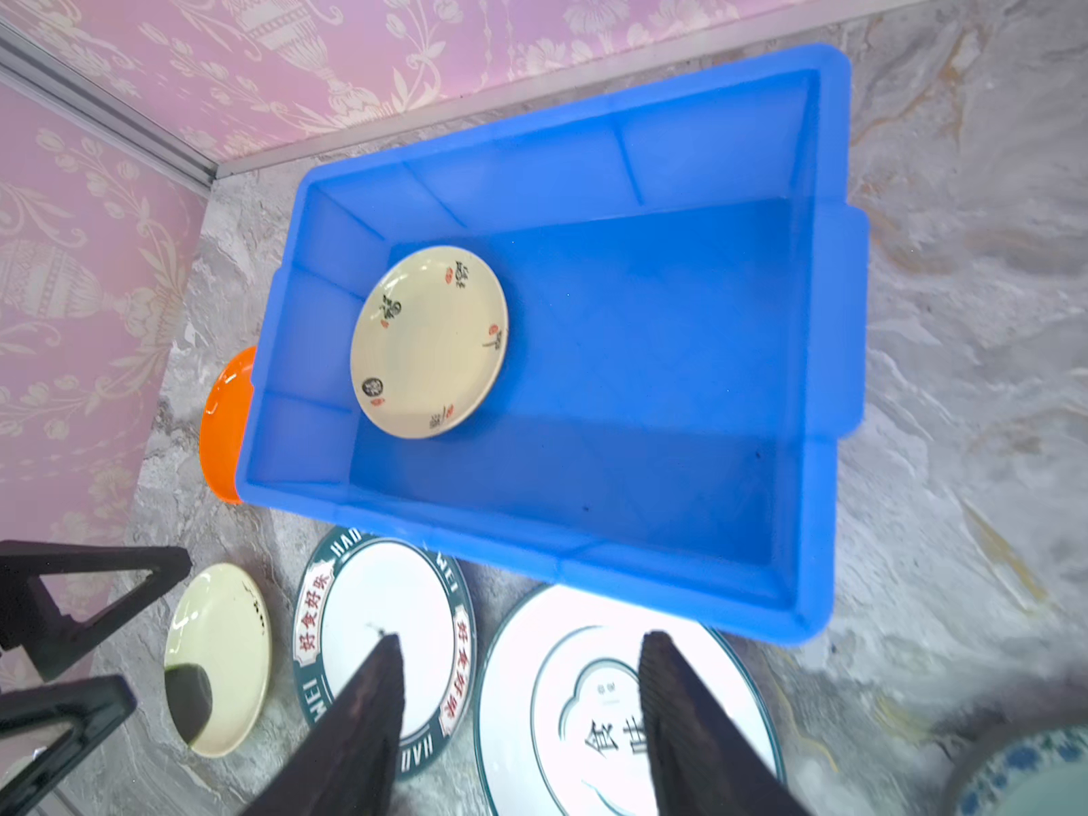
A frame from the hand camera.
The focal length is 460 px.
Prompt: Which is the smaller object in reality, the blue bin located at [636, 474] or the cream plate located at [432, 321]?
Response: The cream plate.

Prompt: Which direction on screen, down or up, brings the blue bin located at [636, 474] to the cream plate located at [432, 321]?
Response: Up.

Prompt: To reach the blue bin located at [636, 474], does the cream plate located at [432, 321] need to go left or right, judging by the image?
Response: Right.

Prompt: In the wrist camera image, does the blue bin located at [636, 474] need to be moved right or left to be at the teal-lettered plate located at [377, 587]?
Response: Left.

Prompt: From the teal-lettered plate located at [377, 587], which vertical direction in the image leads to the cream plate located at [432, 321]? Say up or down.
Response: Up.

